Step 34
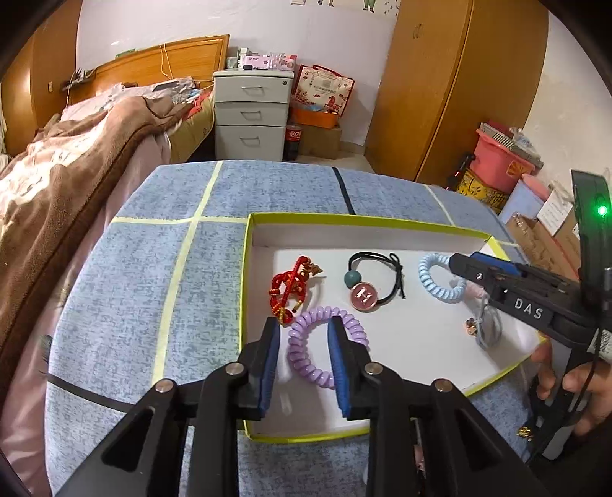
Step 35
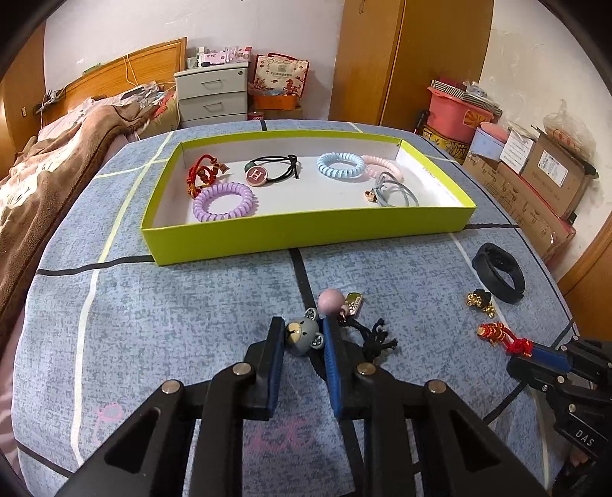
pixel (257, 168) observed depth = 8.0 inches
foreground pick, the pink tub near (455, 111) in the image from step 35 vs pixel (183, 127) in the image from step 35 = the pink tub near (455, 111) in the image from step 35
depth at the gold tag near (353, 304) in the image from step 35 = 5.3 inches
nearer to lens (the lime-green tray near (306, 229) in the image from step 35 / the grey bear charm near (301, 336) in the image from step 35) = the grey bear charm
